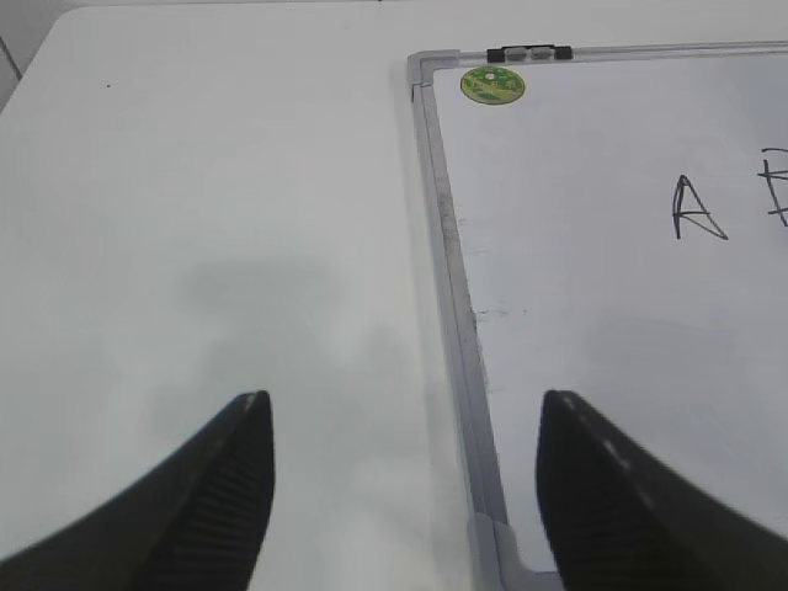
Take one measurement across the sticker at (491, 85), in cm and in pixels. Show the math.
Real size ≈ 5.3 cm
Edges: (461, 85), (525, 85)
Size in pixels = 525 - 461 = 64 px
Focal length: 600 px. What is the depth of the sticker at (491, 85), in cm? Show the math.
Depth = focal length × real size / size in pixels = 600 × 5.3 / 64 = 49.7 cm
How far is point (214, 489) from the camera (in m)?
0.088
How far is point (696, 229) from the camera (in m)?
0.407
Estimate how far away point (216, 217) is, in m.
0.418
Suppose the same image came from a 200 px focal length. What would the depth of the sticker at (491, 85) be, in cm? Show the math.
Depth = focal length × real size / size in pixels = 200 × 5.3 / 64 = 16.6 cm
